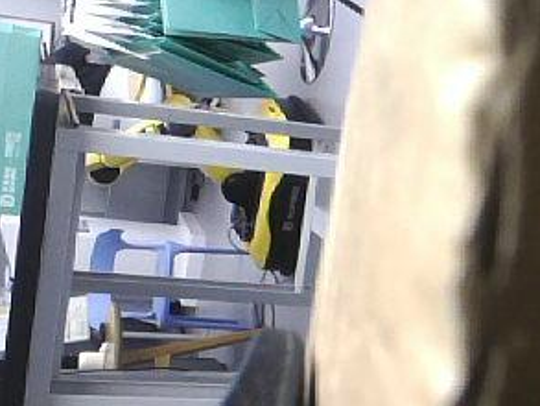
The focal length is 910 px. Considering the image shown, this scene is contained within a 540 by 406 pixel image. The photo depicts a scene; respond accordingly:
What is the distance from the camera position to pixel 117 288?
272.3 cm

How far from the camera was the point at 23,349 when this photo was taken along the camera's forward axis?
5.726 ft

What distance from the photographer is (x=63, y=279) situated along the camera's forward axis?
5.884 feet

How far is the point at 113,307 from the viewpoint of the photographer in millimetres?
3280

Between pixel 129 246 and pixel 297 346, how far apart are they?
11.720 ft

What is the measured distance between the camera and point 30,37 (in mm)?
1932

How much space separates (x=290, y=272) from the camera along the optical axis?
3082mm

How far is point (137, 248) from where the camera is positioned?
3.66 meters

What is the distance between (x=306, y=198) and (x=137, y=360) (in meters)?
0.80

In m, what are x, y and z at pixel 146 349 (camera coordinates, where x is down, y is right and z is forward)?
(0.497, -0.417, 3.157)

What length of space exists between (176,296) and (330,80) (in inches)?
35.82

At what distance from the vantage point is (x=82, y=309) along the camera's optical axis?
3.39 meters

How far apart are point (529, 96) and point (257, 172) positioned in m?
3.14

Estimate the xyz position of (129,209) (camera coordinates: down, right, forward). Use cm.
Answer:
(3.2, -73.1, 481.7)

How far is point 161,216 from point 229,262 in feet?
4.17

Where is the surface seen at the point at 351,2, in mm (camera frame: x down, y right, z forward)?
(-616, 249, 2765)

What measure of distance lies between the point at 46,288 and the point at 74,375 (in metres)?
0.30

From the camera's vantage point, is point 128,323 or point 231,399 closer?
point 231,399

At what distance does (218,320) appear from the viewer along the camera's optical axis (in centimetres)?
367.2
